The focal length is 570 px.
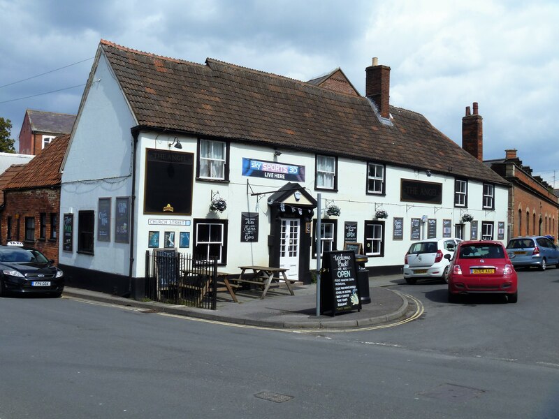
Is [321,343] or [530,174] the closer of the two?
[321,343]

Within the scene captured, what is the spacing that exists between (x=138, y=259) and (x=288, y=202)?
5.79 m

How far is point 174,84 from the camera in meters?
19.1

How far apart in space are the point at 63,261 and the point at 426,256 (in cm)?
1320

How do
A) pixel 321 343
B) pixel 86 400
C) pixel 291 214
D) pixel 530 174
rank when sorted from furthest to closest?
pixel 530 174 > pixel 291 214 > pixel 321 343 > pixel 86 400

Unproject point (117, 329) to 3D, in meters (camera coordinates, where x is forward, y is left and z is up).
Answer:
(11.28, 3.19, -2.36)

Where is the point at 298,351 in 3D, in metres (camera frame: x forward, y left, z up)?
(9.41, -0.32, -2.34)

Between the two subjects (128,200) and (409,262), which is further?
(409,262)

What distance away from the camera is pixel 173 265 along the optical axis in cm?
1617

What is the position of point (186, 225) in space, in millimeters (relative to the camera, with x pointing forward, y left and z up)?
(17469, 2826, -480)

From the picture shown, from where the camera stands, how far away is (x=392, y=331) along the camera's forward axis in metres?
11.8

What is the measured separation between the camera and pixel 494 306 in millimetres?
14719

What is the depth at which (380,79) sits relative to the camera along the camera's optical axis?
28094 mm

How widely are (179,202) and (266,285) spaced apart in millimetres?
3666

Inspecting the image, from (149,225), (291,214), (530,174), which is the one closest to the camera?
(149,225)

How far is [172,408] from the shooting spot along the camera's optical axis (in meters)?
5.92

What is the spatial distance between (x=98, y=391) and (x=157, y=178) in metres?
10.9

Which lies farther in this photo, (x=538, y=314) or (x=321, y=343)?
(x=538, y=314)

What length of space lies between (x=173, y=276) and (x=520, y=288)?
11.1 meters

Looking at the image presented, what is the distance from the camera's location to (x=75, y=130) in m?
21.1

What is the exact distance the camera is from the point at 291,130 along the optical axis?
2123 cm

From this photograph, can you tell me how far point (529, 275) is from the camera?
23.4 m

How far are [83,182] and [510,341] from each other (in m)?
15.1
